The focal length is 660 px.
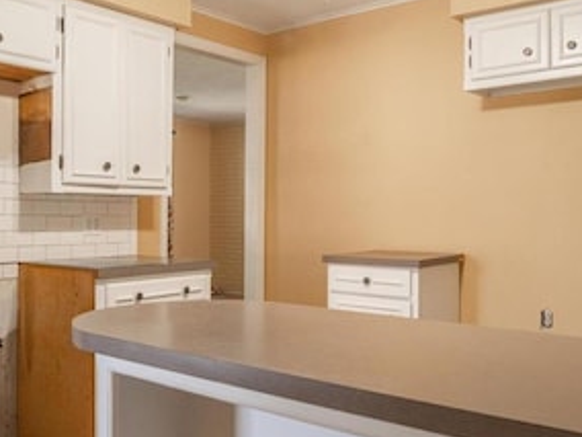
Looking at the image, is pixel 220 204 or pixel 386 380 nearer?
pixel 386 380

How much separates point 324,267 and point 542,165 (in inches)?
60.4

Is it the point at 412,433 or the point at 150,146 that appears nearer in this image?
the point at 412,433

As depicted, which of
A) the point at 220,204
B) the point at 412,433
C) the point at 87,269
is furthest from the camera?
the point at 220,204

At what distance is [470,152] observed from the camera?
392cm

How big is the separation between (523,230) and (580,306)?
0.49 m

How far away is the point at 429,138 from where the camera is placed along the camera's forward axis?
4070 millimetres

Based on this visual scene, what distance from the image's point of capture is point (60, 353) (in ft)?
10.1

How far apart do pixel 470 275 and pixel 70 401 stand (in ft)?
7.50

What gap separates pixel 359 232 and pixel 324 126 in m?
0.77

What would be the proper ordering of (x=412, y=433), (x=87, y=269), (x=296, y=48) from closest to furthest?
(x=412, y=433) → (x=87, y=269) → (x=296, y=48)

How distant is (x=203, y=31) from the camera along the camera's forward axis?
4.33m

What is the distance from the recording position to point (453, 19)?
3.79 m

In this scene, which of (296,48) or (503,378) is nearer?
(503,378)

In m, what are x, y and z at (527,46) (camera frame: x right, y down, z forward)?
(1.15, -0.85, 3.36)

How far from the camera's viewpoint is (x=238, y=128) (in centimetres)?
861

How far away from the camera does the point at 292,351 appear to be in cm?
109

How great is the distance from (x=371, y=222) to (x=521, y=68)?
1.35 metres

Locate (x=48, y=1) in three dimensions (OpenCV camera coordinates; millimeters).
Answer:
(-1145, -1022, 3042)

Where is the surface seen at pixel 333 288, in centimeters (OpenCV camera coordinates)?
(23, 39, 371)

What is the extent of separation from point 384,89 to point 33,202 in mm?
2242

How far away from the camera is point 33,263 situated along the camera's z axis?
324 centimetres

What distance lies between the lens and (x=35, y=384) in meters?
3.22
